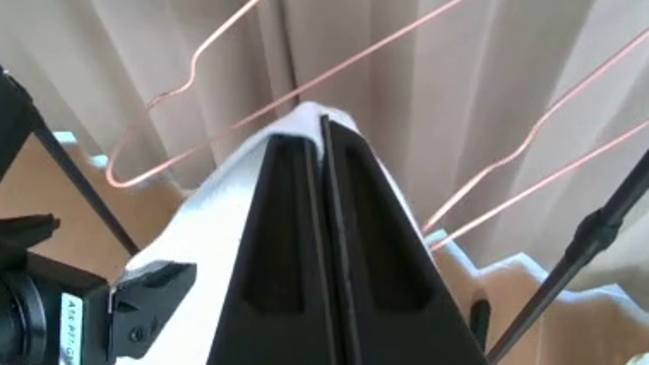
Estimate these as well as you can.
the point at (584, 187) z distance from camera: 107.6 cm
the point at (608, 228) z distance from camera: 57.1 cm
the point at (9, 52) z distance from camera: 118.8 cm
the point at (617, 261) z distance from camera: 120.9 cm
the point at (506, 148) z distance from camera: 99.2 cm
